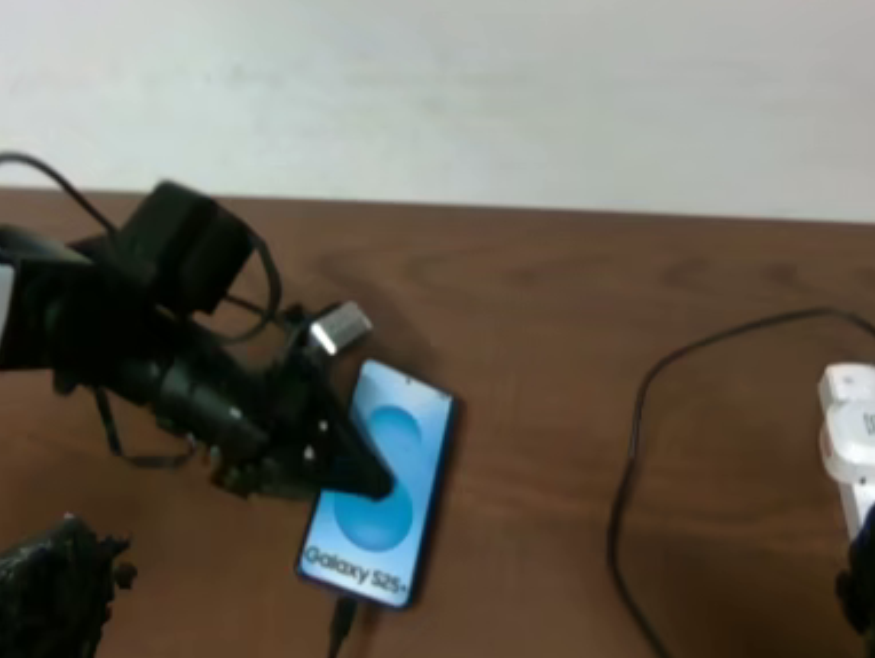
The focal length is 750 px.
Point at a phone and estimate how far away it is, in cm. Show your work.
Position in the image: (367, 533)
Edge pixels: (350, 592), (417, 382)
Apparent size = √((417 − 350)² + (592 − 382)²) = 220 px
Real size ≈ 14.7 cm
Distance = focal length × real size ÷ apparent size = 750 × 14.7 ÷ 220 = 50.1 cm
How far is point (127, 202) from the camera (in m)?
0.839
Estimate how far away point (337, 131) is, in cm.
73.5
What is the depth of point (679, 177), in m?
0.696
